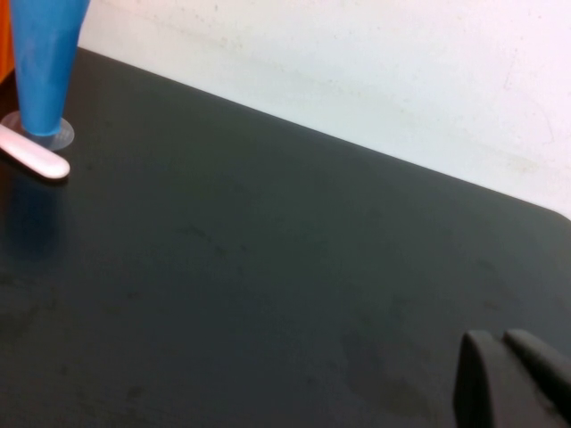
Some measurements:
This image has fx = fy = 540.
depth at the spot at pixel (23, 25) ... 36.6 centimeters.
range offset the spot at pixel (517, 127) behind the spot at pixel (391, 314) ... 20.9 centimeters.
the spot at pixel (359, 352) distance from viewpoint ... 41.5 centimeters.
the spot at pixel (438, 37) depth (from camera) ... 59.4 centimeters.
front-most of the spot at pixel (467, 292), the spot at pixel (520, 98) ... The spot at pixel (467, 292).
